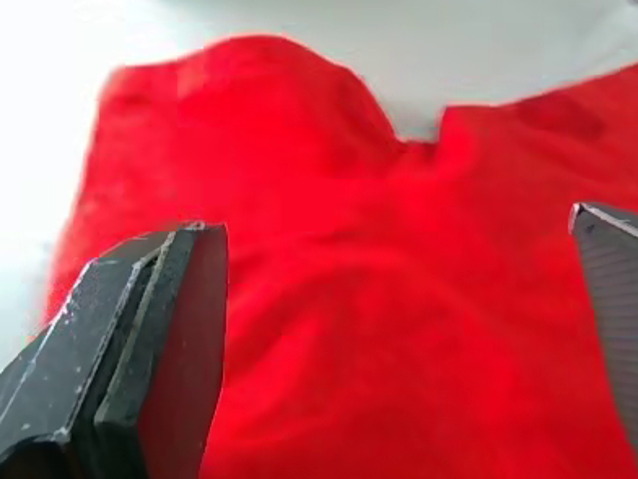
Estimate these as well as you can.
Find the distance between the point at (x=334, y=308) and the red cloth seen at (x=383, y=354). 1.6 cm
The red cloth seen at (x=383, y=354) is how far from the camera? 14.7 cm
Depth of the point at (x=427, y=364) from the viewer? 14.7 cm
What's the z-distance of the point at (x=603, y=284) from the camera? 9.2 cm
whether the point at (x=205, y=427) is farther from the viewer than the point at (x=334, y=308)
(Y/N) N
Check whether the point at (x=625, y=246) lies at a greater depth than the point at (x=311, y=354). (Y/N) N
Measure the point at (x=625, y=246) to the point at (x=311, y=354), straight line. 7.7 cm
